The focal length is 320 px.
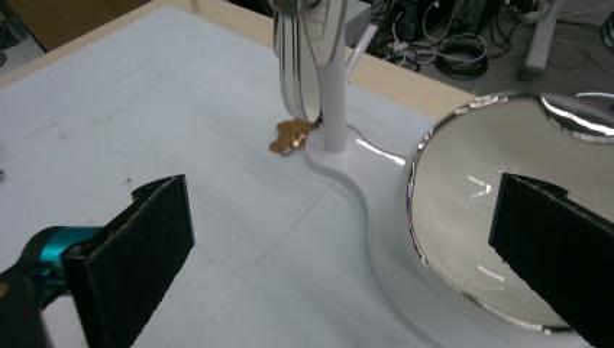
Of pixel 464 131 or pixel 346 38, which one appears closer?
pixel 464 131

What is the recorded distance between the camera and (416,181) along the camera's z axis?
0.608ft

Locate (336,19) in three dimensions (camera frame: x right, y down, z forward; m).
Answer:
(0.018, -0.090, 0.184)

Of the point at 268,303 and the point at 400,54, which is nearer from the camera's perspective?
the point at 268,303

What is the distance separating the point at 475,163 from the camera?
0.659 ft

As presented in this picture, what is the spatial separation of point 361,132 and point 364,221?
0.090m

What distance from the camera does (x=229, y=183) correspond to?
0.299m

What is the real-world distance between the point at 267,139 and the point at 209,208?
0.302 ft

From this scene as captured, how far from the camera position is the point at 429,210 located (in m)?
0.194

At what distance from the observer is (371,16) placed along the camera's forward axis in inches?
62.59

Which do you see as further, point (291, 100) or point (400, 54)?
point (400, 54)

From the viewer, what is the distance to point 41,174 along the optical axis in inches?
13.04

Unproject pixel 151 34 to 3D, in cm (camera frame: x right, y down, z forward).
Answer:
(-24.4, -21.9, 49.1)

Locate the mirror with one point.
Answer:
(484,210)

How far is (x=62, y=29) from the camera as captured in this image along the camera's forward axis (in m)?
1.526

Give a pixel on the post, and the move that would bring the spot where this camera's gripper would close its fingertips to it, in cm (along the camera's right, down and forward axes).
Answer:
(333, 102), offset (1.3, -6.3, 13.6)

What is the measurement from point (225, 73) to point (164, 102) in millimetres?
84

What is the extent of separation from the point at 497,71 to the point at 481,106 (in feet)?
4.571

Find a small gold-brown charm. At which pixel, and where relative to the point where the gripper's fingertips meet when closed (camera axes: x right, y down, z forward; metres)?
[290, 134], offset (-0.025, -0.046, 0.203)

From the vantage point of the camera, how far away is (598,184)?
0.165 metres
